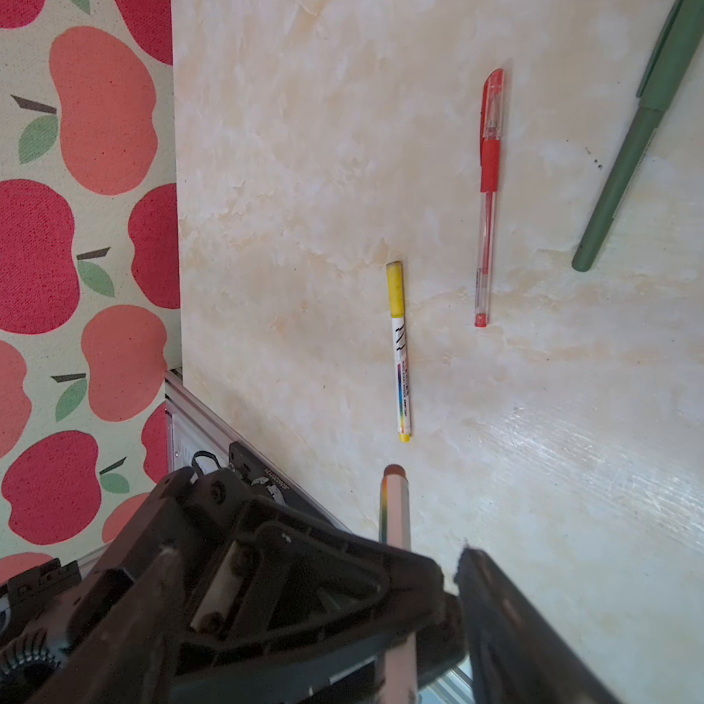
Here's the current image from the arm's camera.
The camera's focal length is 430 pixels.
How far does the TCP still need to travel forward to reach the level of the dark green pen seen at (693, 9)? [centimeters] Close to 17.7 centimetres.
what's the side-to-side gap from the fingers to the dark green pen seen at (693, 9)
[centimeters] 17.1 centimetres right or so.
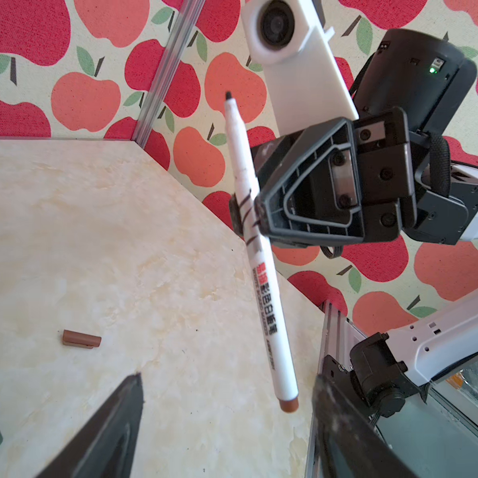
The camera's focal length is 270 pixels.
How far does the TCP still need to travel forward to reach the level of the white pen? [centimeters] Close to 4.3 centimetres.
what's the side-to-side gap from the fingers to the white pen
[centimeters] 0.8 centimetres right or so.
